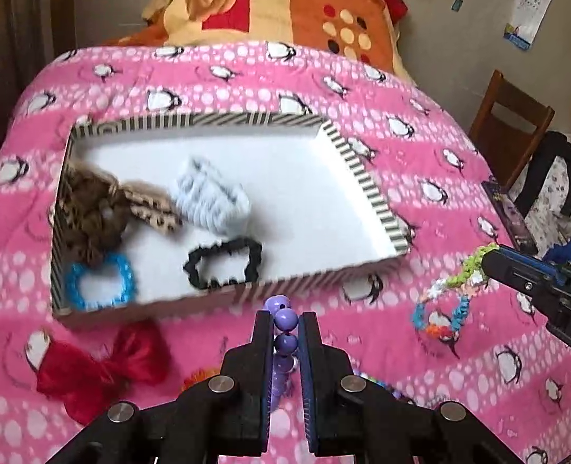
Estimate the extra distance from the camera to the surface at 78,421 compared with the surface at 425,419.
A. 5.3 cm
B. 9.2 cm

B

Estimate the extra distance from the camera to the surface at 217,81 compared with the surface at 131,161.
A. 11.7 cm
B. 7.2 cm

A

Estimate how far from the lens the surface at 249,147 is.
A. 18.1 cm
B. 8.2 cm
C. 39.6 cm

C

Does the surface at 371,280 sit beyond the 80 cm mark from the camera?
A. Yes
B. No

B

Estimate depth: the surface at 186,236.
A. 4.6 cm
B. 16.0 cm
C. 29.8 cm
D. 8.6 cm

C

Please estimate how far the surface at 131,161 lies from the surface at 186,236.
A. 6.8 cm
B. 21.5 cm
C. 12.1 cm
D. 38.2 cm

C

